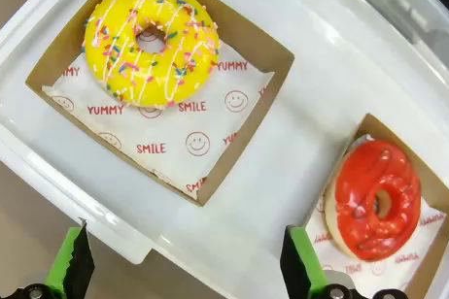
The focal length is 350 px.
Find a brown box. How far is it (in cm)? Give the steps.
Location: (249, 40)
Edges: (74, 14), (253, 135)
Size in the image = √((253 − 74)² + (135 − 14)²) = 216 px
True size ≈ 15.0 cm
Depth = focal length × true size / size in the image = 350 × 15.0 / 216 = 24.3 cm
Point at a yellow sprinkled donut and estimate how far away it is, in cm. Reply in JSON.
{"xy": [145, 79], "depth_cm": 22.1}
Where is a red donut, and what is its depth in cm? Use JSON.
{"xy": [374, 192], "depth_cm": 23.1}
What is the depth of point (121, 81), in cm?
22.0
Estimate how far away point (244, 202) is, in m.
0.250
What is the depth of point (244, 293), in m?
0.233
